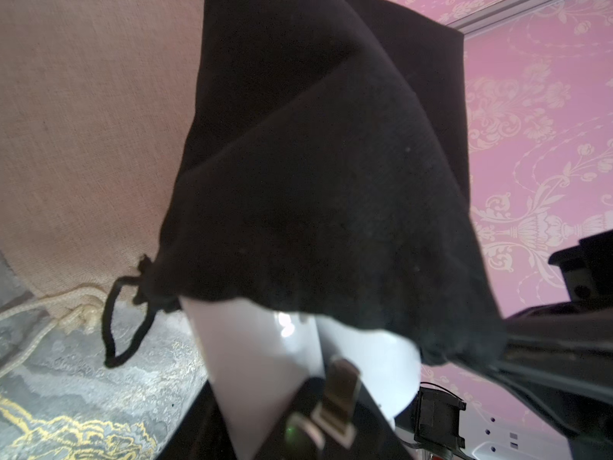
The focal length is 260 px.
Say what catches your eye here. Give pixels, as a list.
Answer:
- black pouch [315,179]

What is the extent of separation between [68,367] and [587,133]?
895mm

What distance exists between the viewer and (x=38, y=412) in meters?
0.13

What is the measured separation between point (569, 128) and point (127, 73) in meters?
0.82

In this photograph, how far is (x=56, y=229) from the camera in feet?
0.46

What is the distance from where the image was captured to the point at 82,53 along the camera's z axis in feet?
0.49

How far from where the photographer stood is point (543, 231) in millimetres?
643

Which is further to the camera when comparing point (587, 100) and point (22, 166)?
point (587, 100)

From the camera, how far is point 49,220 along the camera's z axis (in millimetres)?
136

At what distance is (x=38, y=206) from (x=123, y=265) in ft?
0.18

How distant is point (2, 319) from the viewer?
121mm

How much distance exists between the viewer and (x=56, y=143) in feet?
0.46

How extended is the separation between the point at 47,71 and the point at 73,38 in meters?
0.03

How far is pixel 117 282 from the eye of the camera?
164 millimetres

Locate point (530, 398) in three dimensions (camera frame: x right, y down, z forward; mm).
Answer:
(76, 54, 97)

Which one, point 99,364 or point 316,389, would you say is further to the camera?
point 99,364

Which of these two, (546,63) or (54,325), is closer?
(54,325)

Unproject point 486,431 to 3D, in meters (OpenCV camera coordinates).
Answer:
(0.260, 0.276, 0.409)
